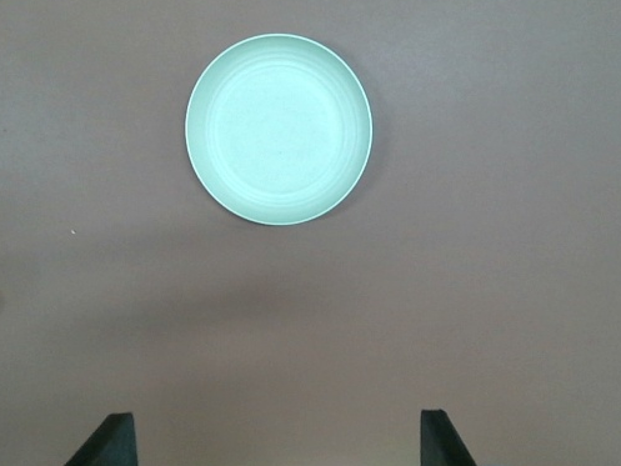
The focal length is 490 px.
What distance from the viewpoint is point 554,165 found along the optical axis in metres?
0.61

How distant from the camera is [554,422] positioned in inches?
26.54

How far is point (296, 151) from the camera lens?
1.990 feet

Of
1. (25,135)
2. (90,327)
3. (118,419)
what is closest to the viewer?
(118,419)

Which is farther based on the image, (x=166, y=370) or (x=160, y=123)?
(x=166, y=370)

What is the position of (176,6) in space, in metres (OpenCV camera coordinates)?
(-0.161, -0.272, 0.584)

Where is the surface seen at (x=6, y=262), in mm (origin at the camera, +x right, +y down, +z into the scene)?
(-412, 41, 650)

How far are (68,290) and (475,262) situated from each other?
1.802 feet

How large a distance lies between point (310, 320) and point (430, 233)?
197 mm

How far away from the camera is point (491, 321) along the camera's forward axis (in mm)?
648

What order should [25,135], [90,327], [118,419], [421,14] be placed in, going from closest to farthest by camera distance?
[118,419] → [421,14] → [25,135] → [90,327]

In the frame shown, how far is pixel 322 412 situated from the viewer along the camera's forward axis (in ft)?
2.23

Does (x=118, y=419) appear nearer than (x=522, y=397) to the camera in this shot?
Yes

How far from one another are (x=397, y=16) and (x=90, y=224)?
1.538ft

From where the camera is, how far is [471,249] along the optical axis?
631mm

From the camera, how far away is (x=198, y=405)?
68.1 centimetres

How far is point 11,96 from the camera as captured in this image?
0.61 meters

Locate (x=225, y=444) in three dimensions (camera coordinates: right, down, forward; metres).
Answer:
(-0.123, 0.306, 0.692)

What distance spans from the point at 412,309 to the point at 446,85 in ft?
0.95

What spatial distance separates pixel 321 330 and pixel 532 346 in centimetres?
28.9

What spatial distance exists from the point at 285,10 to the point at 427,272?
1.223 feet

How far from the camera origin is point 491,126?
0.60 m
